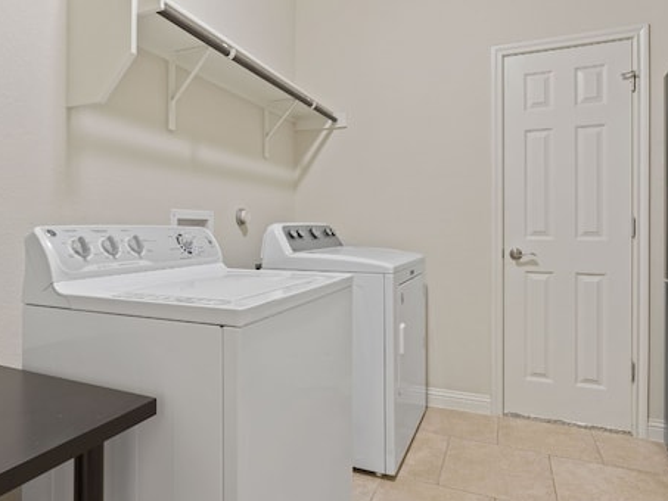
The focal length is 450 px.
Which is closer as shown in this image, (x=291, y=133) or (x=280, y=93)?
(x=280, y=93)

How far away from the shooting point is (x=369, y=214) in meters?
2.80

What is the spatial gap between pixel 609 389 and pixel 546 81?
1.65m

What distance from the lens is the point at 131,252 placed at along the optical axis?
1.39 metres

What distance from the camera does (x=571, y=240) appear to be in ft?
7.99

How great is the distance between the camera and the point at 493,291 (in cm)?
255

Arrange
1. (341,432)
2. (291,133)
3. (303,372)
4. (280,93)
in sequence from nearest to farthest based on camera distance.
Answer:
(303,372), (341,432), (280,93), (291,133)

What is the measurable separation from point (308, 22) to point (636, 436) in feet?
9.82

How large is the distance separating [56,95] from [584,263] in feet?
8.09

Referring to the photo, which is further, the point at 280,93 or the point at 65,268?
the point at 280,93

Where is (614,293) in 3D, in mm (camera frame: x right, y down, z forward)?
(1428, 220, 2367)

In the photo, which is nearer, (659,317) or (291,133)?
(659,317)

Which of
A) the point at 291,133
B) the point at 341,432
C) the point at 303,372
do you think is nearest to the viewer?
the point at 303,372

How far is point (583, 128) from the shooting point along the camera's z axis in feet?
7.83

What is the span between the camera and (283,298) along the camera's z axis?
1.05 meters

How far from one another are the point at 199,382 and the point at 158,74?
54.6 inches

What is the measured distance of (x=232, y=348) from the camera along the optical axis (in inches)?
35.3

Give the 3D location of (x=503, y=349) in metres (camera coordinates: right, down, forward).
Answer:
(0.94, 0.55, 2.57)

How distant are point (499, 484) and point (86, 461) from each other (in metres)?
1.65

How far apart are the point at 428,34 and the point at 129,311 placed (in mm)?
2388

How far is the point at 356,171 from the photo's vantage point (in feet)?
9.26

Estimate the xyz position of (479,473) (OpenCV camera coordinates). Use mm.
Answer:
(624, 958, 1988)

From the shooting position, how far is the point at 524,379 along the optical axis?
2543 mm
